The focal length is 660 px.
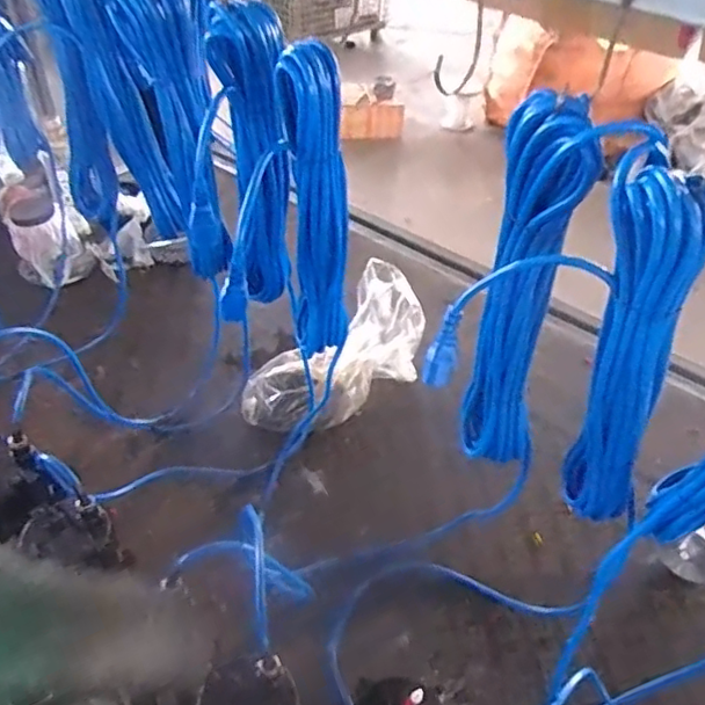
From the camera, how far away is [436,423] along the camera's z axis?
1.14 m

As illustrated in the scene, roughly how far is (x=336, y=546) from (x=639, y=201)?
663mm

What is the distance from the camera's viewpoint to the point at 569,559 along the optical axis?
92.4 cm

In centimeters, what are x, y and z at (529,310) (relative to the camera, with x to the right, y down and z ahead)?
(14.7, -3.5, 54.0)

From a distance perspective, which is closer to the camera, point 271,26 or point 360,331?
point 271,26

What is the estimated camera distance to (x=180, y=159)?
891 mm

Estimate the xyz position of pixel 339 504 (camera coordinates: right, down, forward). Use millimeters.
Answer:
(-21, 239, 1018)

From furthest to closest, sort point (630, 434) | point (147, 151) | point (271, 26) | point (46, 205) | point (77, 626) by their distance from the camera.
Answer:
point (46, 205) → point (147, 151) → point (77, 626) → point (271, 26) → point (630, 434)

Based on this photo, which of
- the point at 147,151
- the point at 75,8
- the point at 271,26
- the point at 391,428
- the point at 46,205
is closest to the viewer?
the point at 271,26

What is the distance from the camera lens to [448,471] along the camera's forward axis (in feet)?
3.52

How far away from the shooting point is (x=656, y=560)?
3.095 ft

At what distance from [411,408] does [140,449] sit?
46.5 cm

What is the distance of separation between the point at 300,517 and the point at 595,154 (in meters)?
0.70

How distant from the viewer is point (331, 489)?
103.9cm

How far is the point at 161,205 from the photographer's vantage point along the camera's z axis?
100.6 cm

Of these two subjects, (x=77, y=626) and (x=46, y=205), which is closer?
(x=77, y=626)

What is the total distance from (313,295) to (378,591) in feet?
1.41

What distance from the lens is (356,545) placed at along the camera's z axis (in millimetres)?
929

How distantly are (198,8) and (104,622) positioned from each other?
66.8 cm

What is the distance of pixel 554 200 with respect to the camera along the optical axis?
47.6 cm

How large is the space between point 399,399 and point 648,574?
1.602 feet

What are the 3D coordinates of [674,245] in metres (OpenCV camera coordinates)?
(0.208, -0.069, 0.419)

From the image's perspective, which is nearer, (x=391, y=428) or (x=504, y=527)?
(x=504, y=527)
